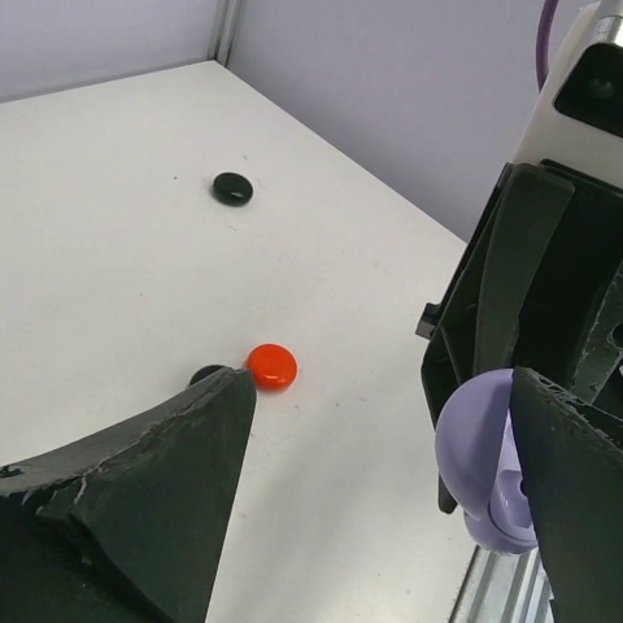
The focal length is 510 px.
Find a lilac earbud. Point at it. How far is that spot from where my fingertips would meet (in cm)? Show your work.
Where the fingertips would meet: pixel (378, 378), depth ≈ 14.9 cm
Lilac earbud: pixel (476, 457), depth ≈ 14.3 cm
Forward = object depth - fingertip depth = 14.3 - 14.9 = -0.6 cm
Right of the fingertips ≈ 2.8 cm
Down from the fingertips ≈ 2.2 cm
Distance = √(forward² + right² + down²) = √((-0.6)² + 2.8² + 2.2²) = 3.6 cm
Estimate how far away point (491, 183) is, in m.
0.78
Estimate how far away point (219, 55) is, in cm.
85.8
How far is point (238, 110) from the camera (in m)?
0.77
